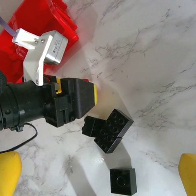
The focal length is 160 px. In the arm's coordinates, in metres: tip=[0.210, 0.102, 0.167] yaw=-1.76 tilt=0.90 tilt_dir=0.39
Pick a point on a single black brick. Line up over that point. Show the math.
Single black brick: pixel (123, 180)
Going straight down, the gripper lands at: (166, 153)
Gap right in the image ≈ -0.055 m
Gap up in the image ≈ -0.037 m
Image right, in the arm's axes = (cos(yaw), sin(yaw)) = (cos(-1.76), sin(-1.76)) = (-0.188, -0.982)
Image up, in the arm's axes = (-sin(yaw), cos(yaw)) = (0.982, -0.188)
Move = gap right * image right + gap up * image up = -0.055 * (-0.188, -0.982) + (-0.037) * (0.982, -0.188) = (-0.026, 0.061) m
Goal = tip + move = (0.210, 0.102) + (-0.026, 0.061) = (0.184, 0.163) m
Length of the move = sqrt((-0.026)^2 + 0.061^2) = 0.066 m
Already lined up (within 0.02 m)? 0.066 >= 0.02, so no
